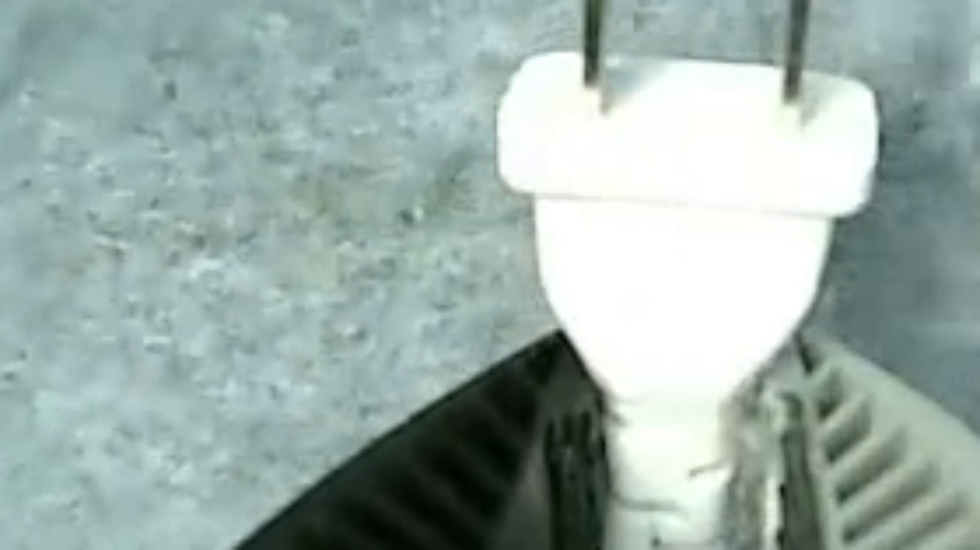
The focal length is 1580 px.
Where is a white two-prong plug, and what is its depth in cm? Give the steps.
Pixel: (694, 183)
Edges: (499, 147), (820, 278)
Size in the image = √((820 − 499)² + (278 − 147)²) = 347 px
Actual size ≈ 2.4 cm
Depth = focal length × actual size ÷ size in the image = 1580 × 2.4 ÷ 347 = 10.9 cm
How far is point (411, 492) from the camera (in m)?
0.106
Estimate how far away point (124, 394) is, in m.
0.144
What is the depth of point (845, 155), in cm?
10.4
